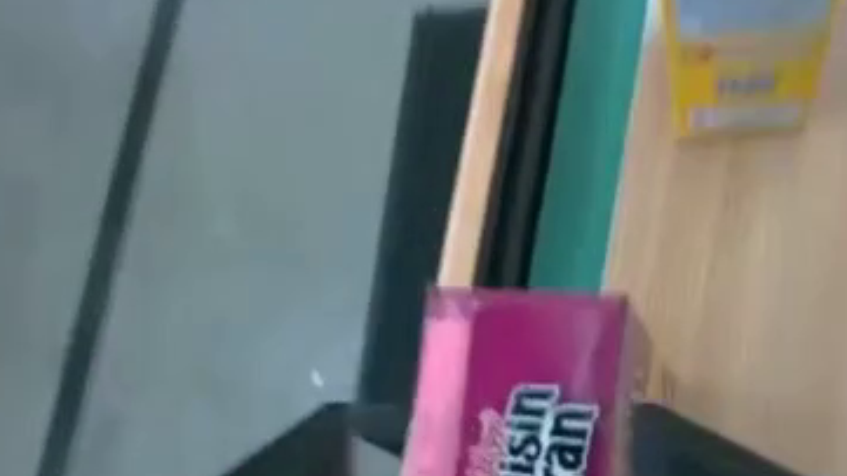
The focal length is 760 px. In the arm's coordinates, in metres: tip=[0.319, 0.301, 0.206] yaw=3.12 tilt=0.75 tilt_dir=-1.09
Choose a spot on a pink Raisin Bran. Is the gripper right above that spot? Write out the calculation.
Pink Raisin Bran: pixel (517, 460)
Going straight down, the gripper lands at: (561, 455)
Offset right in the image ≈ -0.009 m
Offset up in the image ≈ 0.000 m
Image right, in the arm's axes = (cos(yaw), sin(yaw)) = (cos(3.12), sin(3.12)) = (-1.000, 0.022)
Image up, in the arm's axes = (-sin(yaw), cos(yaw)) = (-0.022, -1.000)
Move = offset right · image right + offset up · image up = -0.009 · (-1.000, 0.022) + 0.000 · (-0.022, -1.000) = (0.009, 0.000) m
New position = tip + move = (0.319, 0.301) + (0.009, 0.000) = (0.328, 0.301) m
Length of the move = √(0.009² + 0.000²) = 0.009 m
Lined up (within 0.02 m)? 0.009 < 0.02, so yes
